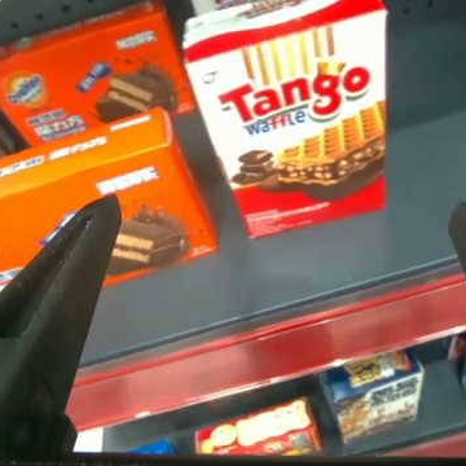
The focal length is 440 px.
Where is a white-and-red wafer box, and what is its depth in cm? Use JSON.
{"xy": [286, 56], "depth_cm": 21.1}
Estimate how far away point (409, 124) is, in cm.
35.3
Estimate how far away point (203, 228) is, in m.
0.29
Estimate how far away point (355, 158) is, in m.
0.26
